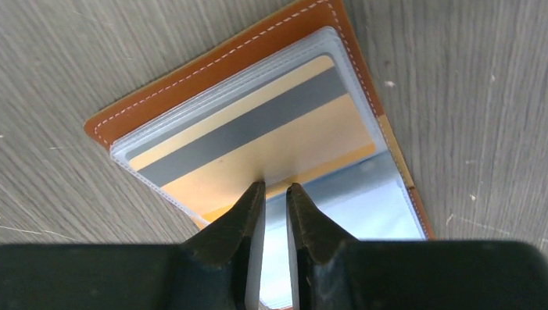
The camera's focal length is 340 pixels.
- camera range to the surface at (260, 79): 0.12 metres
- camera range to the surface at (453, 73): 0.13 metres
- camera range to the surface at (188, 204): 0.15 metres
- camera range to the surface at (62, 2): 0.11 metres
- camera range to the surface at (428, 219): 0.18 metres
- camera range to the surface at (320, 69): 0.11 metres
